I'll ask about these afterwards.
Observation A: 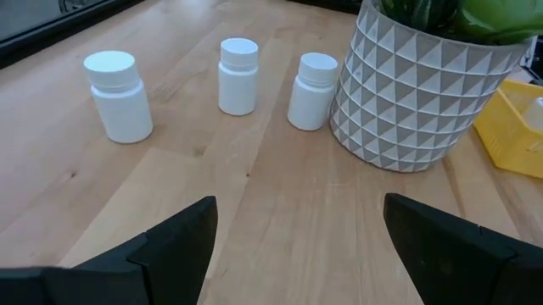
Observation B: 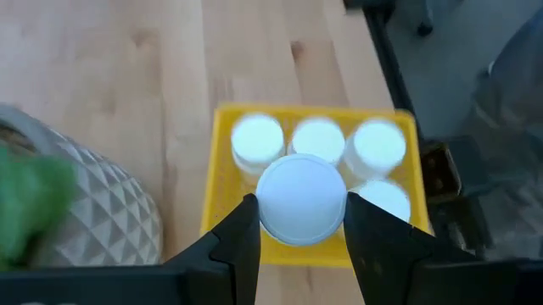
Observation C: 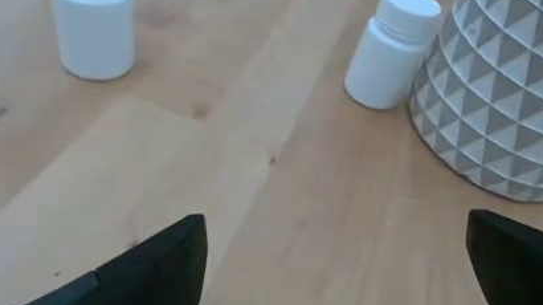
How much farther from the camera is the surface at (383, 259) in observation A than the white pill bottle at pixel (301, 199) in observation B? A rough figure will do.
9 centimetres.
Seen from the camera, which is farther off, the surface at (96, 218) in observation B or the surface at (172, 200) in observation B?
The surface at (172, 200) in observation B.
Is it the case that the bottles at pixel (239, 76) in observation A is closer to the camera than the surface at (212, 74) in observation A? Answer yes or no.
Yes.
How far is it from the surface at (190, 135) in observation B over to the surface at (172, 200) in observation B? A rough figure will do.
7 centimetres.
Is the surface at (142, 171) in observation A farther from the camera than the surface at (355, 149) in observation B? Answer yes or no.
Yes.
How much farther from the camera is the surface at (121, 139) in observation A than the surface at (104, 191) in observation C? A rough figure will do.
4 centimetres.
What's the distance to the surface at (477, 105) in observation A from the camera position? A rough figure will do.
21 centimetres.
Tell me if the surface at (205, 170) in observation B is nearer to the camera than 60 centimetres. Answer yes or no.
Yes.
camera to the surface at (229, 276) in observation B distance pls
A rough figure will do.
6 centimetres.
